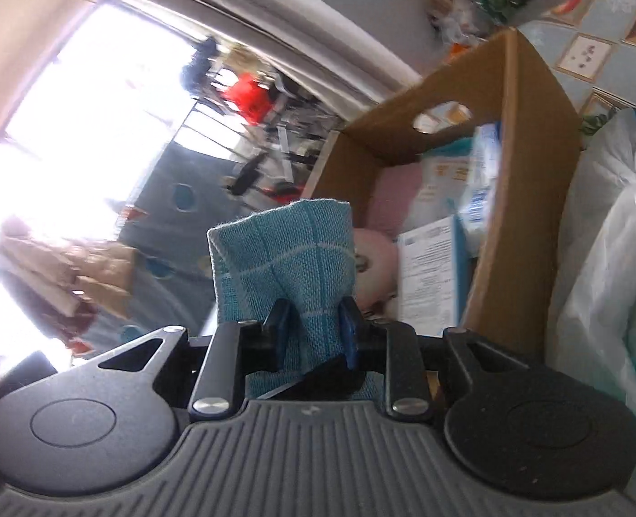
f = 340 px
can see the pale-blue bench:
no
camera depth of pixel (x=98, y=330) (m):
2.05
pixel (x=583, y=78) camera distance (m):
0.25
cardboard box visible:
yes
